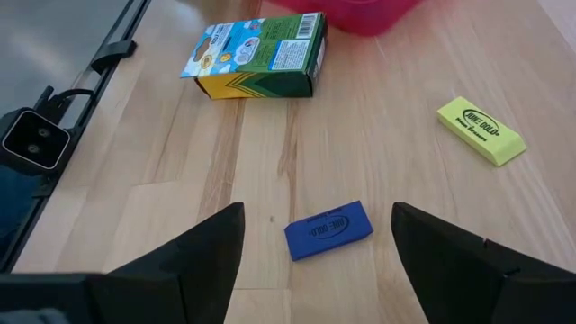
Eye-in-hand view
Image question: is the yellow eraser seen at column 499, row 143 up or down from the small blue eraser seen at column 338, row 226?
up
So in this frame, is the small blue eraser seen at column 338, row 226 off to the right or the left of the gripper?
right
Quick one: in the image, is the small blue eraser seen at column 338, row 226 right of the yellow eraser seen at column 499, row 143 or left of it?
left
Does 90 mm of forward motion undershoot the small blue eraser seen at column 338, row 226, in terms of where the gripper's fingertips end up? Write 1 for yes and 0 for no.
0
